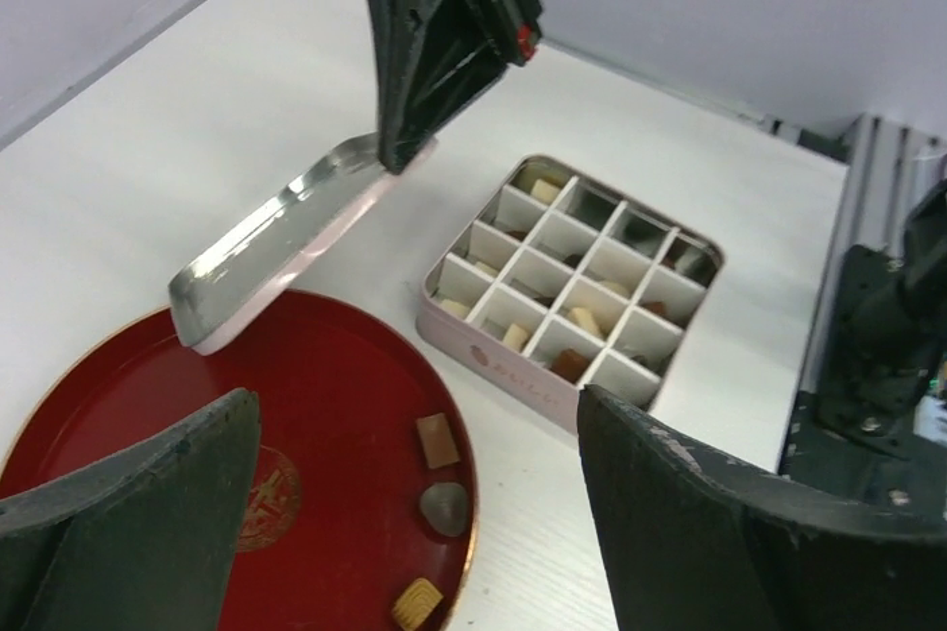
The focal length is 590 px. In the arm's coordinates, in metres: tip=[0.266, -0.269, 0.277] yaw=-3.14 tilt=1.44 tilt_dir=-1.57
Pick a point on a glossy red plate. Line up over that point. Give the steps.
Glossy red plate: at (341, 542)
Where the gripper would land: (408, 569)
Error right in the picture ≈ -0.044 m
Error up in the picture ≈ 0.016 m
Picture right, in the arm's axes = (cos(yaw), sin(yaw)) = (cos(-3.14), sin(-3.14)) = (-1.000, -0.002)
Picture up, in the arm's axes = (-sin(yaw), cos(yaw)) = (0.002, -1.000)
Move = error right × picture right + error up × picture up = -0.044 × (-1.000, -0.002) + 0.016 × (0.002, -1.000) = (0.044, -0.016) m
New position = tip + move = (0.266, -0.269) + (0.044, -0.016) = (0.310, -0.285) m
Length of the move = √(0.044² + (-0.016)²) = 0.047 m
Lined up before the move (within 0.02 m)? 0.047 ≥ 0.02, so no
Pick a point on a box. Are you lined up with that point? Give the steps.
Box: at (568, 248)
Where the gripper would land: (408, 569)
Error right in the picture ≈ 0.126 m
Error up in the picture ≈ 0.240 m
Picture right, in the arm's axes = (cos(yaw), sin(yaw)) = (cos(-3.14), sin(-3.14)) = (-1.000, -0.002)
Picture up, in the arm's axes = (-sin(yaw), cos(yaw)) = (0.002, -1.000)
Move = error right × picture right + error up × picture up = 0.126 × (-1.000, -0.002) + 0.240 × (0.002, -1.000) = (-0.126, -0.240) m
New position = tip + move = (0.266, -0.269) + (-0.126, -0.240) = (0.140, -0.509) m
Length of the move = √((-0.126)² + (-0.240)²) = 0.271 m
Lined up (within 0.02 m)? 0.271 ≥ 0.02, so no
